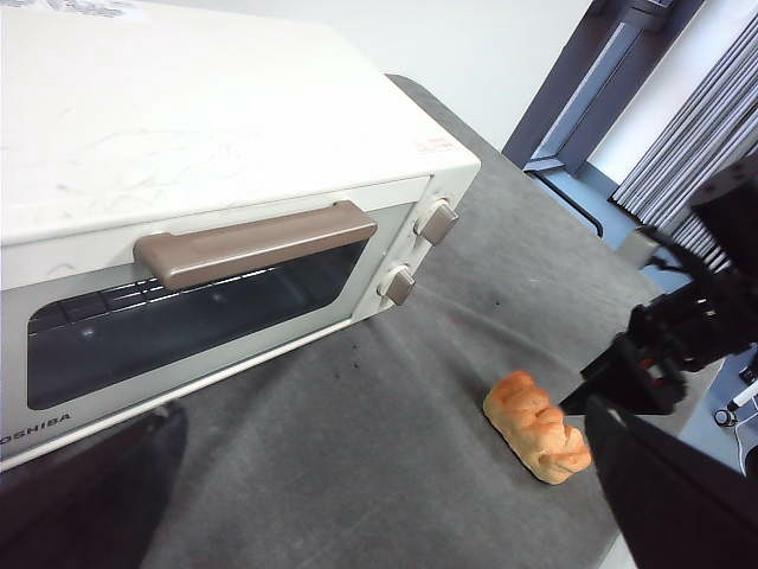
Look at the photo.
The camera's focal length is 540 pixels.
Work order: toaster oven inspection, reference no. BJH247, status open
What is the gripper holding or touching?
The black gripper at the right is at the end of the small bread loaf and appears to be touching it.

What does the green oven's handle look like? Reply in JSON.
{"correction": "The oven is white, not green", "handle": "a brown horizontal bar"}

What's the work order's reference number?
The reference number is BJH247.

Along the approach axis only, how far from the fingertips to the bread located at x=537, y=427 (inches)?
11.8 in

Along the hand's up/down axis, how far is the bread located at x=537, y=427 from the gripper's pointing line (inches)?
8.4 in down

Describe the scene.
A white Toshiba toaster oven with a brown handle and two knobs sits on a dark grey table. A small braided loaf lies on the table to its right, near a black robotic gripper. Behind the table are a blue floor, a dark frame and grey pleated material.

